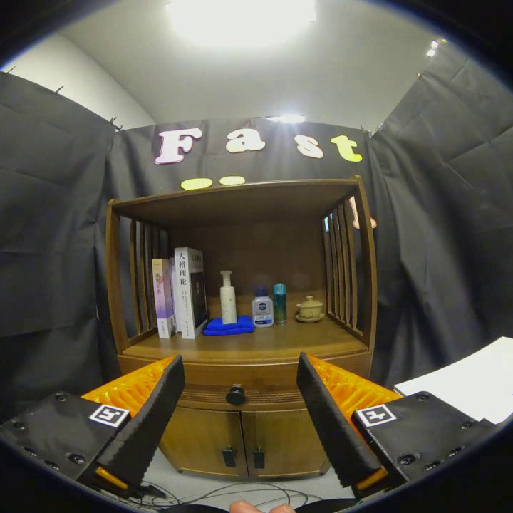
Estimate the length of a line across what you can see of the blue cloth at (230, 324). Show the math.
Actual span ≈ 12.9 cm
Opposite edges: (206, 327), (253, 323)
Span in the image = √((253 − 206)² + (327 − 323)²) = 47 px
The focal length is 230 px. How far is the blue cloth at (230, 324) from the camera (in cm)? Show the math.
Distance from the camera = focal length × actual span / span in the image = 230 × 12.9 / 47 = 63.1 cm
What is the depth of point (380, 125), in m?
1.283
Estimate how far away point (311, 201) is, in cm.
55.7
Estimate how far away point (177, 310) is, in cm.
61.3
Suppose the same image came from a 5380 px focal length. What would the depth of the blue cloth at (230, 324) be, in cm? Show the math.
Distance from the camera = focal length × actual span / span in the image = 5380 × 12.9 / 47 = 1476.6 cm
